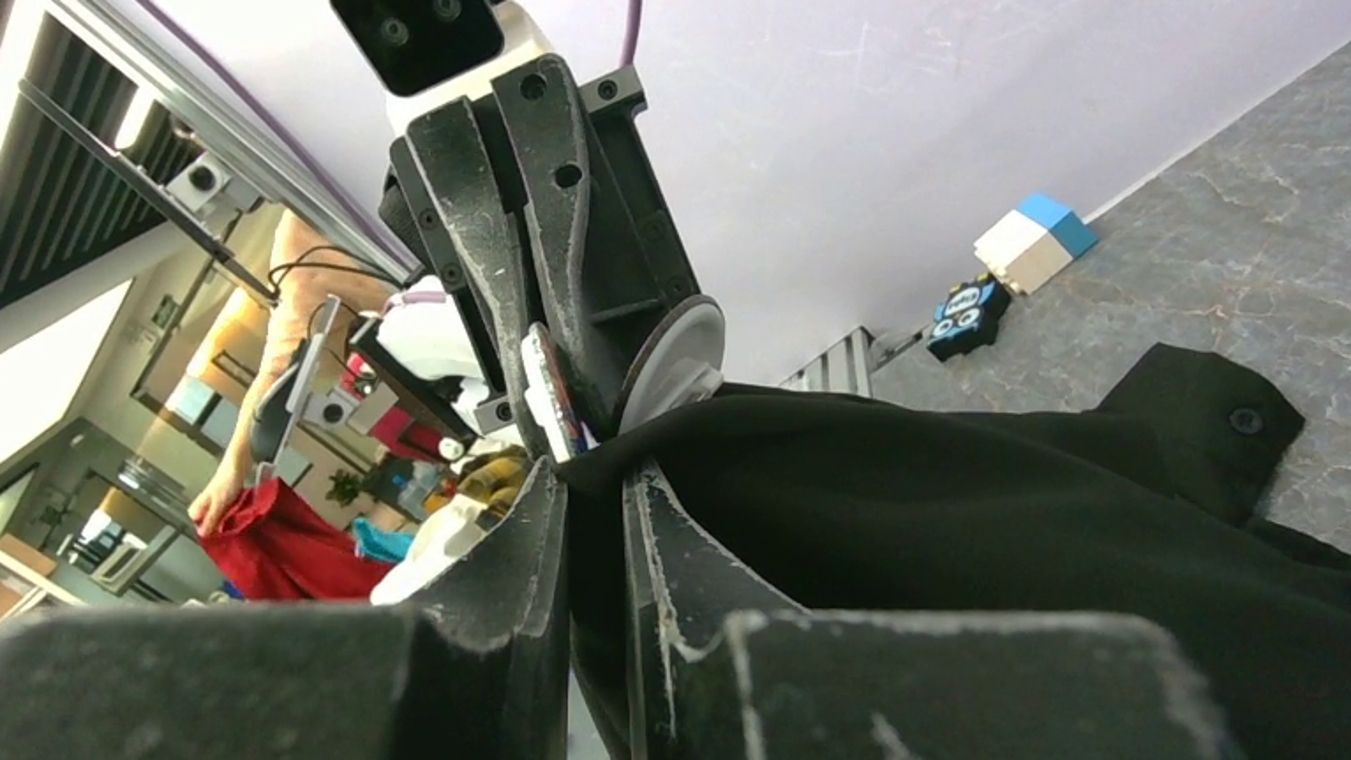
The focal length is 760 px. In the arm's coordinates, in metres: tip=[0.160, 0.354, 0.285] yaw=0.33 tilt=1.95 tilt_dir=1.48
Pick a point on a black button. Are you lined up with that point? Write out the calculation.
Black button: pixel (1246, 420)
Going straight down, the gripper lands at: (598, 465)
Offset right in the picture ≈ 0.154 m
Offset up in the picture ≈ 0.178 m
Picture right, in the arm's axes = (cos(yaw), sin(yaw)) = (cos(0.33), sin(0.33)) = (0.946, 0.324)
Picture up, in the arm's axes = (-sin(yaw), cos(yaw)) = (-0.324, 0.946)
Move = offset right × picture right + offset up × picture up = 0.154 × (0.946, 0.324) + 0.178 × (-0.324, 0.946) = (0.088, 0.218) m
Goal = tip + move = (0.160, 0.354) + (0.088, 0.218) = (0.248, 0.572) m
Length of the move = √(0.088² + 0.218²) = 0.235 m
Lined up (within 0.02 m)? 0.235 ≥ 0.02, so no
